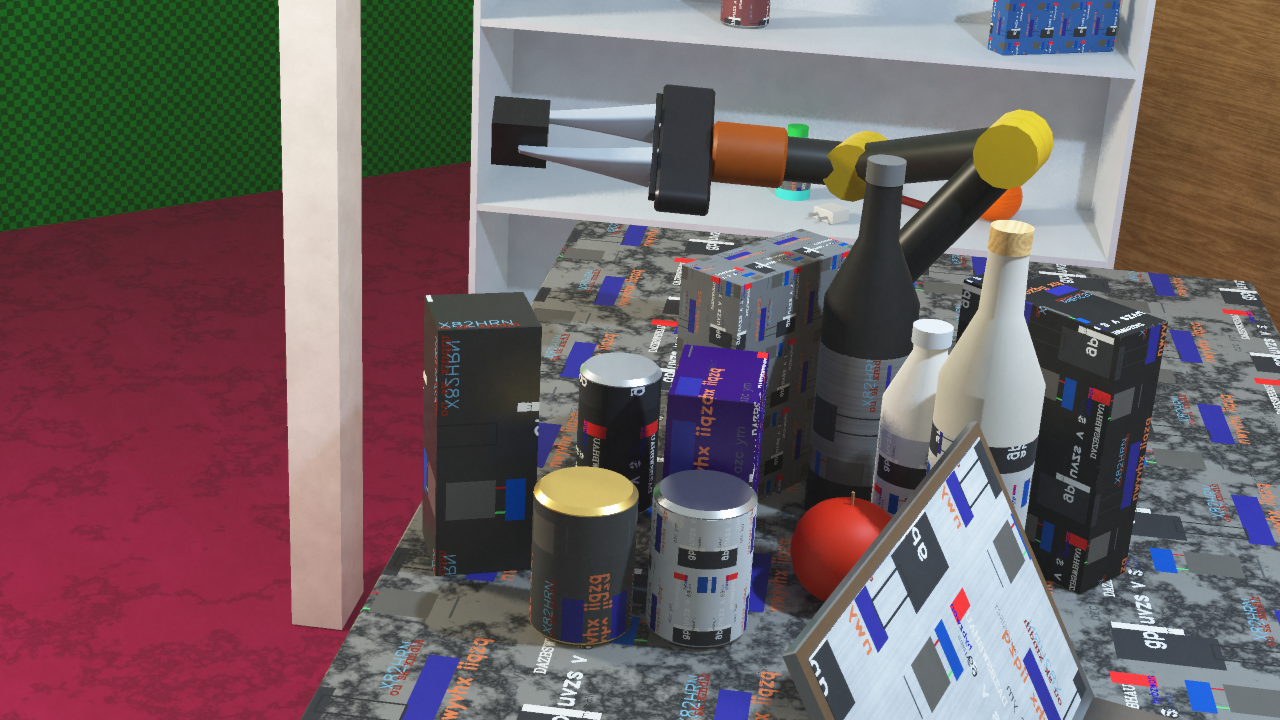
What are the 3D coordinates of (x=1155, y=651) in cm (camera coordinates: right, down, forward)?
(37.6, 21.3, 133.8)

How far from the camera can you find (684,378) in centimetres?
135.0

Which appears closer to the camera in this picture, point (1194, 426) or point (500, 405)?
point (500, 405)

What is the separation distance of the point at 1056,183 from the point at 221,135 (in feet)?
9.556

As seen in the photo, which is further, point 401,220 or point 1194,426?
point 401,220

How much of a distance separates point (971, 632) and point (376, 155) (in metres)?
4.337

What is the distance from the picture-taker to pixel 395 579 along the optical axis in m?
1.378

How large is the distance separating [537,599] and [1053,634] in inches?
14.07

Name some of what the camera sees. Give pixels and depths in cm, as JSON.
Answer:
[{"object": "box", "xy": [480, 431], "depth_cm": 134.8}, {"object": "bottle", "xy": [861, 342], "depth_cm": 143.1}]

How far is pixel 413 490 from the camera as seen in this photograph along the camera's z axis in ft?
11.284

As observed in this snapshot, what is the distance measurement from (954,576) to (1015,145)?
477mm

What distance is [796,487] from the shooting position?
1561mm

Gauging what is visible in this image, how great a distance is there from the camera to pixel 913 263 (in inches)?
61.21

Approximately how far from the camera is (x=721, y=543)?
1.273 metres

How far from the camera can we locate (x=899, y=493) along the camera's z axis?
1.390 meters

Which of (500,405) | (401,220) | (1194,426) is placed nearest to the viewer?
(500,405)

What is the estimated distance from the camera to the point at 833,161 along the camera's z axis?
167.5 cm

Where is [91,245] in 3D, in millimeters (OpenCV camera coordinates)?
(-1379, -288, 4615)
